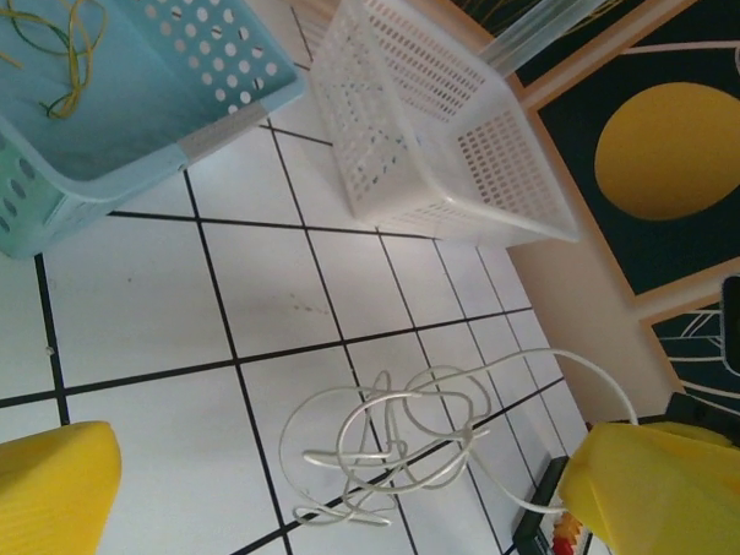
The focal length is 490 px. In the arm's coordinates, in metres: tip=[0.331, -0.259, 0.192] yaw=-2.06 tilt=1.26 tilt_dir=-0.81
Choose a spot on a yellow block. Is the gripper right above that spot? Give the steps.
Yellow block: at (654, 489)
Going straight down, the gripper lands at: (46, 551)
Error right in the picture ≈ 0.026 m
Error up in the picture ≈ -0.011 m, ignoring height (the point only appears above the landing spot because of the viewpoint)
Picture right, in the arm's axes = (cos(yaw), sin(yaw)) = (cos(-2.06), sin(-2.06)) = (-0.470, -0.883)
Picture up, in the arm's axes = (-sin(yaw), cos(yaw)) = (0.883, -0.470)
Move = error right × picture right + error up × picture up = 0.026 × (-0.470, -0.883) + (-0.011) × (0.883, -0.470) = (-0.022, -0.018) m
Goal = tip + move = (0.331, -0.259) + (-0.022, -0.018) = (0.309, -0.277) m
Length of the move = √((-0.022)² + (-0.018)²) = 0.028 m
Lined up (within 0.02 m)? 0.028 ≥ 0.02, so no
